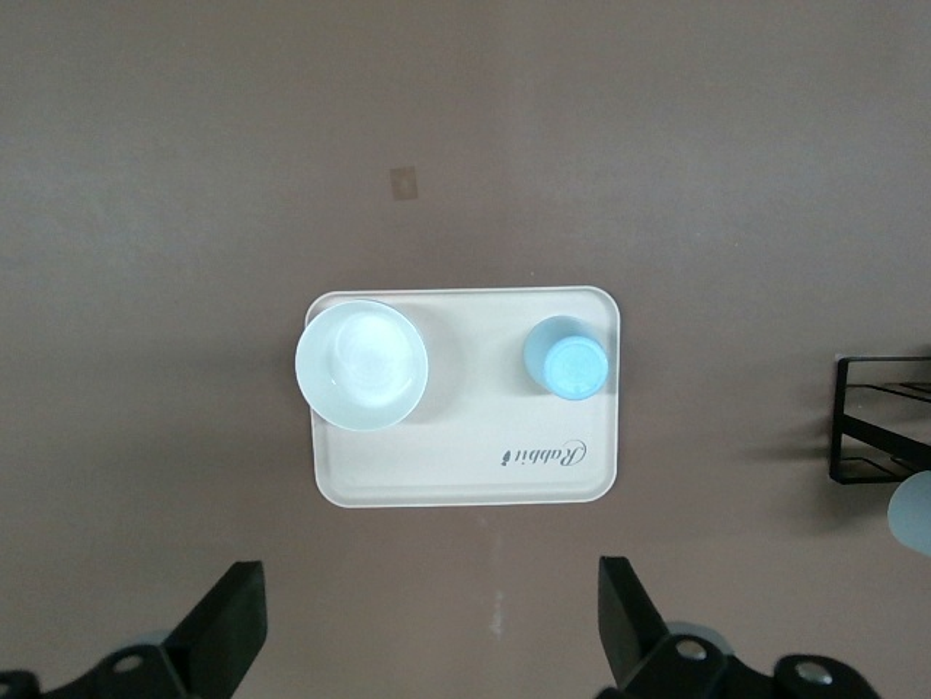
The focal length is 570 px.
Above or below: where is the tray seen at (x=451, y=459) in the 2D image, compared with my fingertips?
above
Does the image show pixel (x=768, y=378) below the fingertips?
no
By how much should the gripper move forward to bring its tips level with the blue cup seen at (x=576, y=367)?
approximately 29.6 centimetres
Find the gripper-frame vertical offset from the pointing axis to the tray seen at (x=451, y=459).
8.0 centimetres down
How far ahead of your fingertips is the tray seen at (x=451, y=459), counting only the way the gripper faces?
approximately 41.0 centimetres
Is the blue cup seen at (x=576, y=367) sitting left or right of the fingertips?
right
